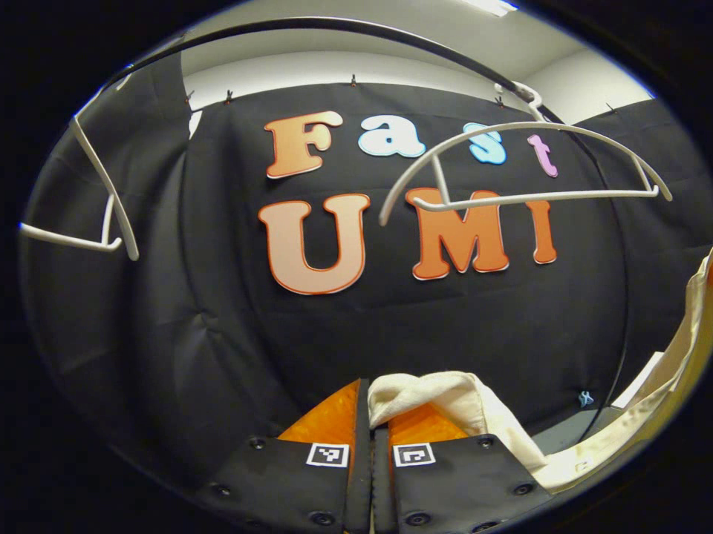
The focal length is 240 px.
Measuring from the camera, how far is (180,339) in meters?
0.52

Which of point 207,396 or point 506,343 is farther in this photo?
point 506,343

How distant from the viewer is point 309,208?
673mm

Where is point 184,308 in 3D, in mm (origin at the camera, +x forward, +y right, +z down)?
(568, -521, 139)

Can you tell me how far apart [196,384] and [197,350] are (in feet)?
0.40

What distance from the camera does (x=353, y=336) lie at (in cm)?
66.4

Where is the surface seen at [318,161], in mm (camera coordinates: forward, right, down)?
(678, -123, -379)

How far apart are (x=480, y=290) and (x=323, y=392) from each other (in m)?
0.62

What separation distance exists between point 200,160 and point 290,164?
0.37 m

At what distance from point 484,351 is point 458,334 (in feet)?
0.41

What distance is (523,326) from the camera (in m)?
0.63

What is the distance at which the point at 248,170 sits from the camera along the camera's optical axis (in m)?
0.68

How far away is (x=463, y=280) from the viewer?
2.160 ft

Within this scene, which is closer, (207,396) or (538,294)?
(207,396)

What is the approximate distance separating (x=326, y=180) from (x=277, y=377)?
74.1 cm

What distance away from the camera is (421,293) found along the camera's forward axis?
667 millimetres

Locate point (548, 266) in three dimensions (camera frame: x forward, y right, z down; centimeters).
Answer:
(63.5, 67.1, -0.4)

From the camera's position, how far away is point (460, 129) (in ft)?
2.19

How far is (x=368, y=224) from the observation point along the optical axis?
0.67m

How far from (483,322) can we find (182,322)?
0.92m
